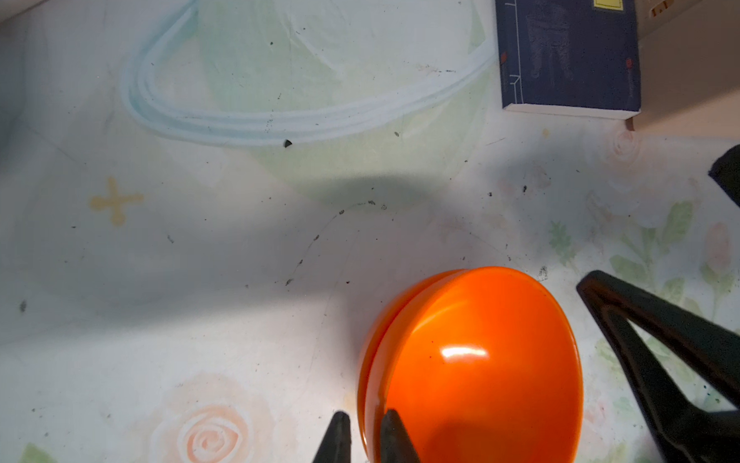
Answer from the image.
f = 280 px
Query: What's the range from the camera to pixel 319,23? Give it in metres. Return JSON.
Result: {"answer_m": 0.184}
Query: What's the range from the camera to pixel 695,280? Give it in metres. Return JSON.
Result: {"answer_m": 0.276}
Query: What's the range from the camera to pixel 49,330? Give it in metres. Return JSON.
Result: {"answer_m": 0.132}
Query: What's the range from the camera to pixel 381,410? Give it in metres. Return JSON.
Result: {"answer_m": 0.085}
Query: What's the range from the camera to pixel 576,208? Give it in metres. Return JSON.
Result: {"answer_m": 0.237}
